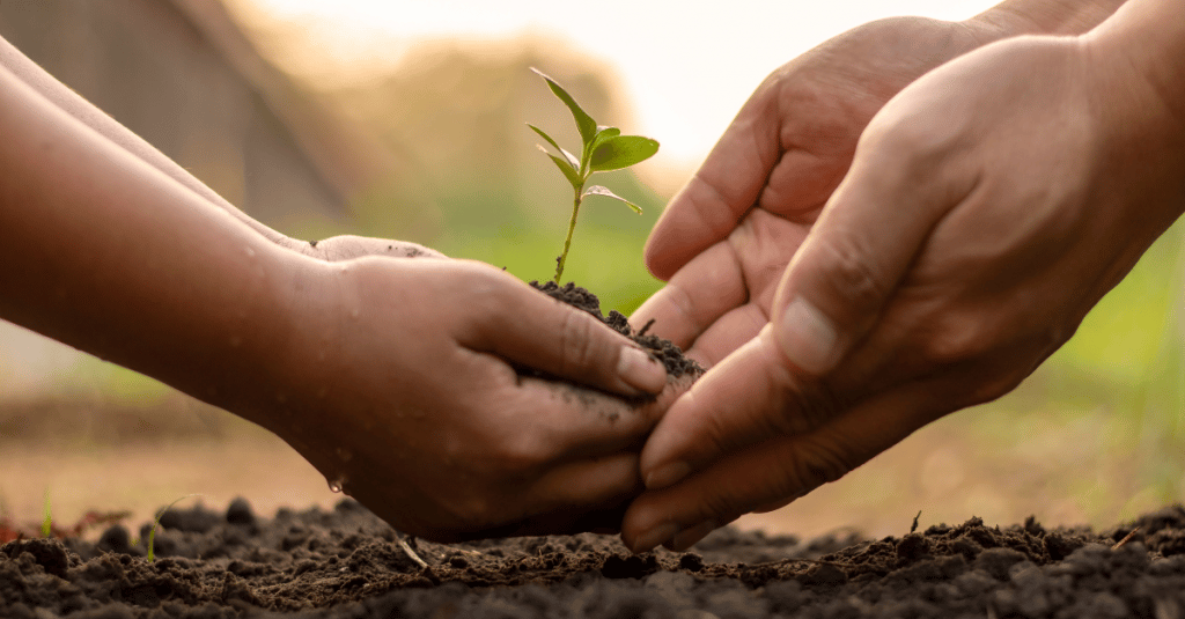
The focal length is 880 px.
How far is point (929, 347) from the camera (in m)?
0.231
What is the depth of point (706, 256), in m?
0.373
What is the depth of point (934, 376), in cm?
24.0
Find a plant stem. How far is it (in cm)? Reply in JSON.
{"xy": [569, 235], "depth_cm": 31.1}
